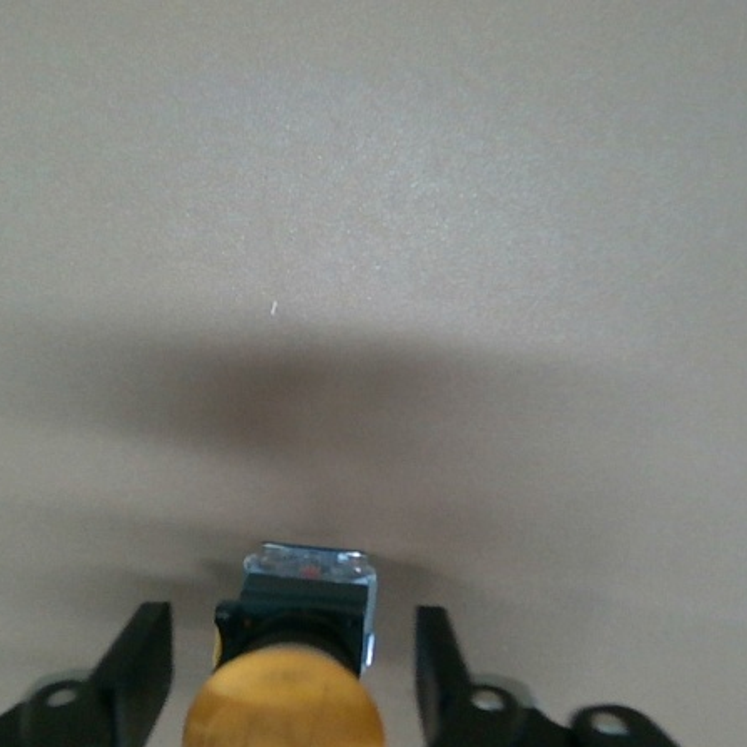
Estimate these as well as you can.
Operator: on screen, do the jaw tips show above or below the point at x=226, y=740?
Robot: above
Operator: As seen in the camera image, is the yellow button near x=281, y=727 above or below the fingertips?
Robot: below
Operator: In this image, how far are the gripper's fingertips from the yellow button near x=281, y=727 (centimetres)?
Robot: approx. 4.1 centimetres
